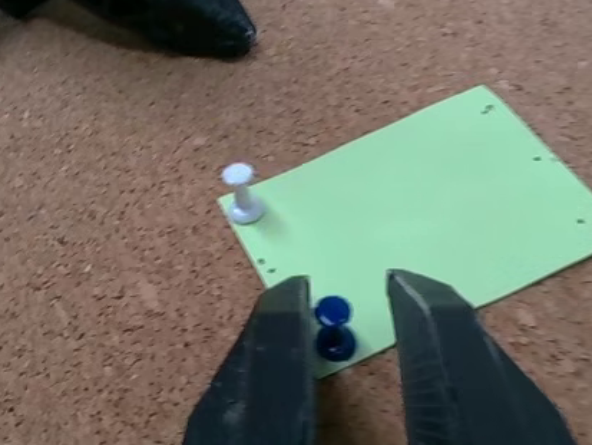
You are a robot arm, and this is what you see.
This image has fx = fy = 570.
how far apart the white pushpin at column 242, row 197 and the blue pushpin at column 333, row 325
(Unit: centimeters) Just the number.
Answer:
4
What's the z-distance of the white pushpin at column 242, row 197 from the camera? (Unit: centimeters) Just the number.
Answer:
12
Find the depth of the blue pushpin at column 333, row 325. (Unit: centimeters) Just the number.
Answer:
10
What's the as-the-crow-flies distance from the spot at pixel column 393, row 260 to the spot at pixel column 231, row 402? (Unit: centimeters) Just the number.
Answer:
6
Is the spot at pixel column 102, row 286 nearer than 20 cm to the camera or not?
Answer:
yep
